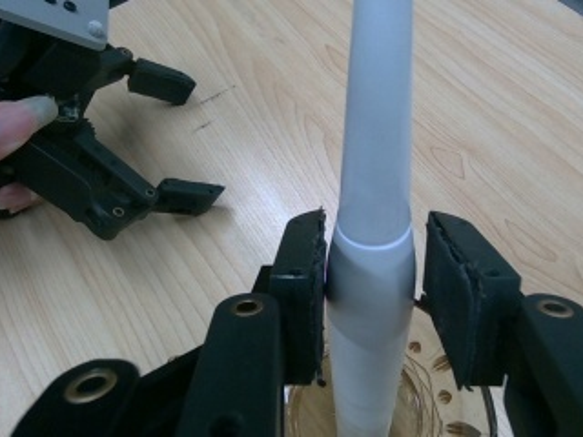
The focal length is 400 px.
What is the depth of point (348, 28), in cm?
32.3
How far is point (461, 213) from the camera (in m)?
0.249
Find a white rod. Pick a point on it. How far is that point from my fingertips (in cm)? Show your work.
Where the fingertips would meet: at (373, 241), depth ≈ 11.2 cm
White rod: at (370, 277), depth ≈ 8.7 cm
Ahead = object depth − fingertip depth = 8.7 − 11.2 = -2.5 cm
Right of the fingertips ≈ -0.2 cm
Down from the fingertips ≈ 0.7 cm
Straight-line distance = √(ahead² + right² + down²) = √((-2.5)² + (-0.2)² + 0.7²) = 2.6 cm
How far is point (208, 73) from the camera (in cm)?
30.9
